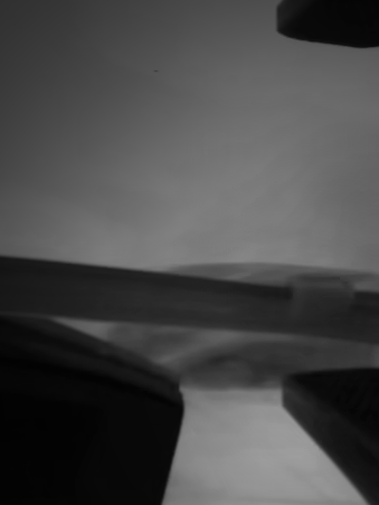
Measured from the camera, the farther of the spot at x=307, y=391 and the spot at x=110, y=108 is the spot at x=110, y=108.
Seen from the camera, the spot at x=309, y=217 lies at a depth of 19.0 centimeters.
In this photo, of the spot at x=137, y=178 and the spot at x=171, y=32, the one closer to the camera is the spot at x=171, y=32.
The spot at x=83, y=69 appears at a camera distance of 16.8 centimeters.
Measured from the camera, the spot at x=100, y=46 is 16.4 centimeters away.
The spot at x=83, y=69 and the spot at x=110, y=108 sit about 1.2 centimeters from each other.
